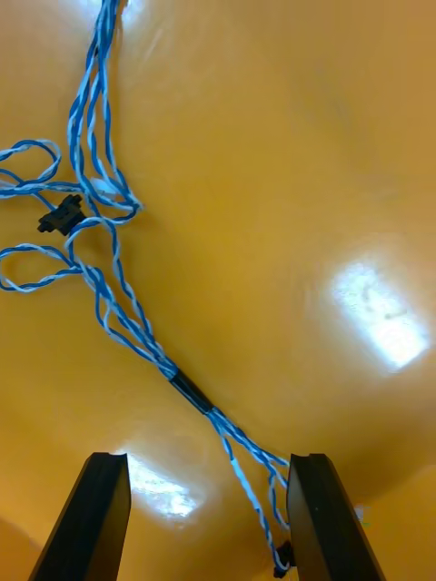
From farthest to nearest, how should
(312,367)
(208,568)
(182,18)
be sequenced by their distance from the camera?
(208,568), (312,367), (182,18)

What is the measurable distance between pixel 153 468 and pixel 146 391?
0.04 metres

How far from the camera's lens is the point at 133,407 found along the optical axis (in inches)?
5.49

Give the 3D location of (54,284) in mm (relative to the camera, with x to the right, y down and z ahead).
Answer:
(-55, -2, 125)

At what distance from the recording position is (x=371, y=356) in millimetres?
134

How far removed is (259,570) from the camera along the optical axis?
164mm

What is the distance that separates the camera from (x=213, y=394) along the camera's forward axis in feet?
0.45

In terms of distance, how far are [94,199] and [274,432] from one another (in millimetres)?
111

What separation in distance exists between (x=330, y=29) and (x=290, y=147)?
0.03 meters

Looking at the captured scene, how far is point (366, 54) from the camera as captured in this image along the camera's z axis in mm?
106

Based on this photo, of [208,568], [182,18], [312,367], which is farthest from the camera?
[208,568]

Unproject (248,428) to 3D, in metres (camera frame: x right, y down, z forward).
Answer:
(0.015, 0.055, 0.143)

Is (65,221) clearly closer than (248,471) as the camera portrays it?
Yes

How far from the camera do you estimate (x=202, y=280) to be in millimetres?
125

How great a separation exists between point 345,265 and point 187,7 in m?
0.09

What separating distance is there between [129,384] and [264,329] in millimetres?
55

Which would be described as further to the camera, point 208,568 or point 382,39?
point 208,568

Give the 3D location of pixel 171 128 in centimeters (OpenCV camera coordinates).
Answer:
(-1.2, -5.1, 11.2)

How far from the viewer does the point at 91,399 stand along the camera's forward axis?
138 mm

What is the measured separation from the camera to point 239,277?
125 millimetres

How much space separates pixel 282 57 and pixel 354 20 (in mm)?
23

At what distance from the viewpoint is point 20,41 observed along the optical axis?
104mm

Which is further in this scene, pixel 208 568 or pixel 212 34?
pixel 208 568
